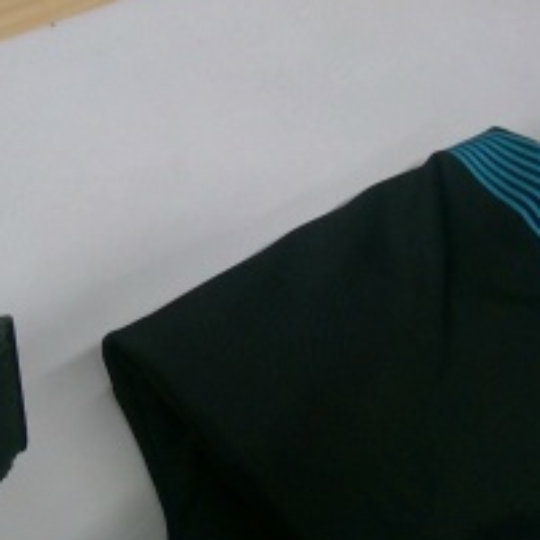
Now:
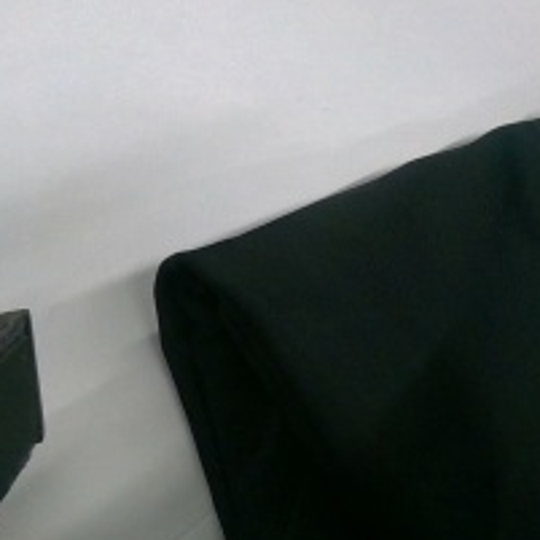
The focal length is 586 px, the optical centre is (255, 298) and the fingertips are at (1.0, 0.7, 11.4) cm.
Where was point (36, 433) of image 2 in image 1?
[19, 442]
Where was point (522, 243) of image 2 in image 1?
[378, 278]
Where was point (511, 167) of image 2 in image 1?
[378, 217]
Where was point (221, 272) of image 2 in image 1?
[142, 343]
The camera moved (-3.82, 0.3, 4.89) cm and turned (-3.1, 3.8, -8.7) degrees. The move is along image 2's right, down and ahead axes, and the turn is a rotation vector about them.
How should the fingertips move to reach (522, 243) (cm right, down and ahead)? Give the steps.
In image 1: (378, 278)
Lens distortion: small
Corrected for the turn = (378, 278) rotated by (3.1, -3.8, 8.7) degrees = (342, 262)
Parallax in x = 342 - 522 = -180 px
Pixels from centre = 342 - 255 = 87 px
Depth = (focal length * move right - pixels from centre * move ahead) / parallax = (586 * (-3.82) - 87 * 4.89) / (-180) = (-2238.52 - 425.43) / (-180) = -2663.95 / (-180) = 14.8 cm
Right of the camera = (x - centre x) * depth / focal length = (522 - 255) * 14.8 / 586 = 6.7 cm
Down from the camera = (y - centre y) * depth / focal length = (243 - 298) * 14.8 / 586 = -1.4 cm
Offset = (right, down, depth) - fingertips = (6.7, -1.4, 14.8) - (1.0, 0.7, 11.4) = (5.7, -2.1, 3.4) cm
If I closed now, would that point be between the fingertips? no
